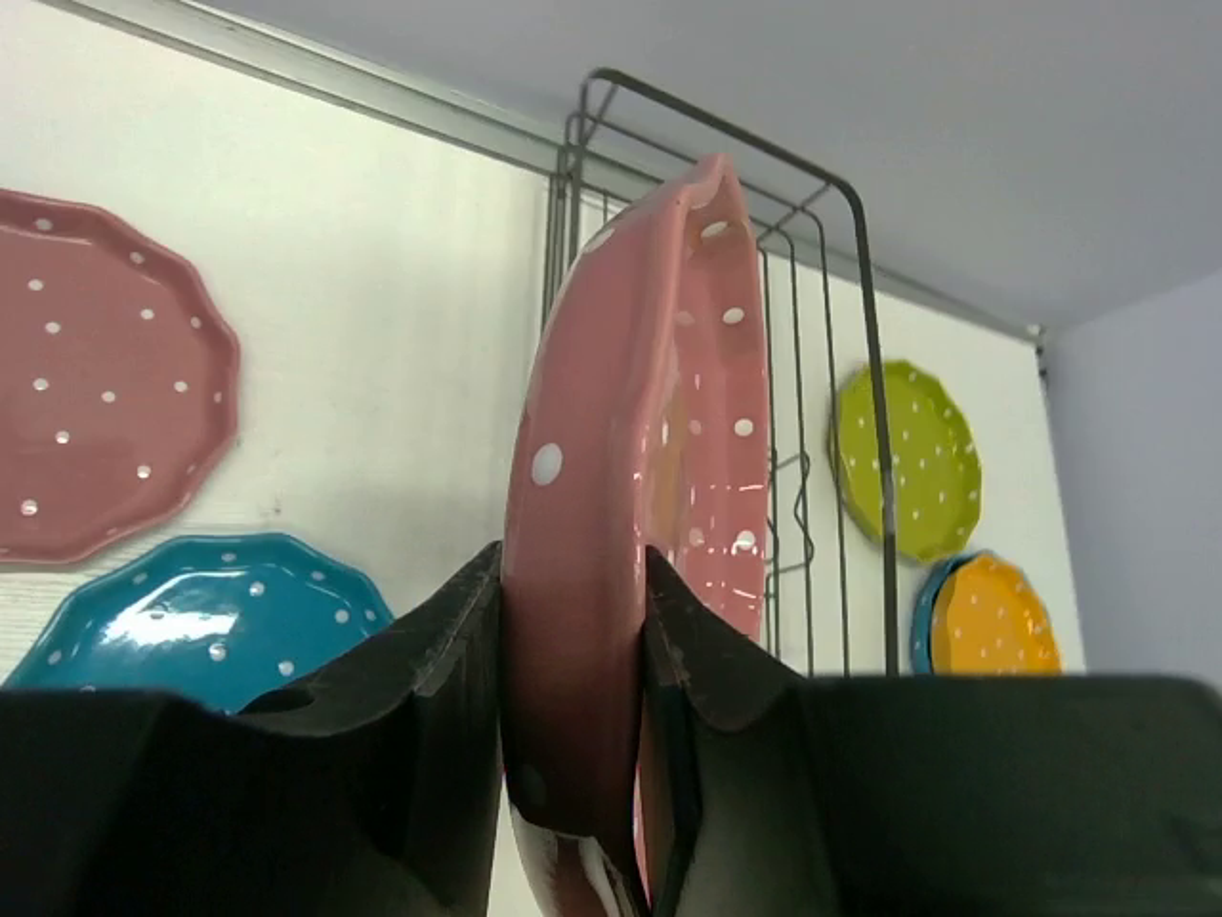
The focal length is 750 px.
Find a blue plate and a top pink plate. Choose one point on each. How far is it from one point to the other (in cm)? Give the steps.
Blue plate: at (210, 619), depth ≈ 39.9 cm
Top pink plate: at (117, 344), depth ≈ 40.5 cm
Difference across the image ≈ 15.9 cm
Depth difference = 40.5 − 39.9 = 0.6 cm
Total distance = √(difference across the image² + depth difference²) = √(15.9² + 0.6²) = 15.9 cm
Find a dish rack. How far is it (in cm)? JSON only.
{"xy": [634, 134], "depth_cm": 56.2}
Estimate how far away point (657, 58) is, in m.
0.516
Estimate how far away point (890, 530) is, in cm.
51.3
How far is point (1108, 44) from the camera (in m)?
0.501
